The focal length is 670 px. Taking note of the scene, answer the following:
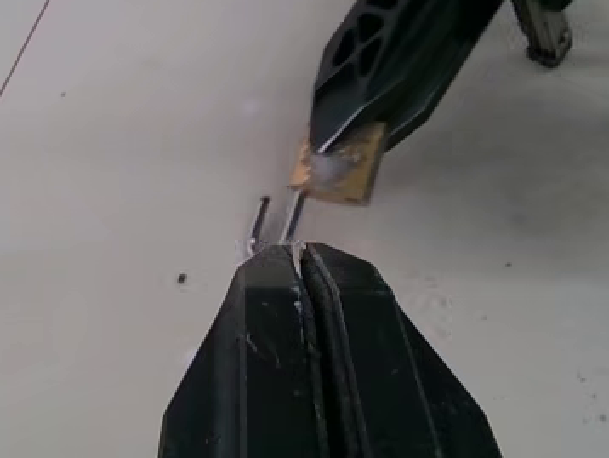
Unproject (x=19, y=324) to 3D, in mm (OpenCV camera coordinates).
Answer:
(-85, 29, 193)

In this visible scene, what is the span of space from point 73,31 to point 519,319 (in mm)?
200

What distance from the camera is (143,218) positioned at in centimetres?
20.8

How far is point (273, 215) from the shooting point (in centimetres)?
20.0

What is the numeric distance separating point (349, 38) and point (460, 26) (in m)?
0.029

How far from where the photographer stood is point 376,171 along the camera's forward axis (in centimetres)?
19.3

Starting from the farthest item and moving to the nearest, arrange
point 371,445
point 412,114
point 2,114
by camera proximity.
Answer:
point 2,114 → point 412,114 → point 371,445

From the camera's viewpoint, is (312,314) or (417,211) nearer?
(312,314)

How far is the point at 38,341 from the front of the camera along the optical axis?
7.46 inches

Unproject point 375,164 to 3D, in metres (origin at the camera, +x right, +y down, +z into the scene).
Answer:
(0.019, -0.018, 0.189)

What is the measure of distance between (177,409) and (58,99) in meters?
0.206

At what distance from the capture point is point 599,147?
211 millimetres

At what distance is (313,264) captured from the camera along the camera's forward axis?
8.5cm

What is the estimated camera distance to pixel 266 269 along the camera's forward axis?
0.271 ft

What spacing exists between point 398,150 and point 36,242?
0.118 meters

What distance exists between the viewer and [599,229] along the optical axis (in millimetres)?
197

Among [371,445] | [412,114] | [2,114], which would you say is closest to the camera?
[371,445]

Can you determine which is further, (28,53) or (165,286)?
(28,53)

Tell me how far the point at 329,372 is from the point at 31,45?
0.789ft

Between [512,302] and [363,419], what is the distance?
0.134 metres

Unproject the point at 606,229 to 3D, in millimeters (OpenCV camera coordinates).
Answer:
(84, 0, 197)

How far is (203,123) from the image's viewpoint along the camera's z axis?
22.7cm

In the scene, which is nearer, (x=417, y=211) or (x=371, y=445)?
(x=371, y=445)
